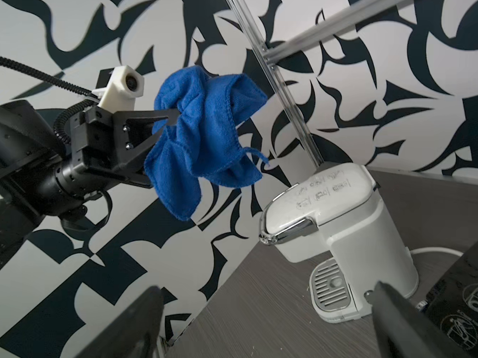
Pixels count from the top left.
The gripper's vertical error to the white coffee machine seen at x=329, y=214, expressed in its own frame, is 13.8 cm down.
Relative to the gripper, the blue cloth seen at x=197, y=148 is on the left.
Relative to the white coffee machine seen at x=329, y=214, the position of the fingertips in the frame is lower.
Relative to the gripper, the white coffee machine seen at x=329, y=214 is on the right.
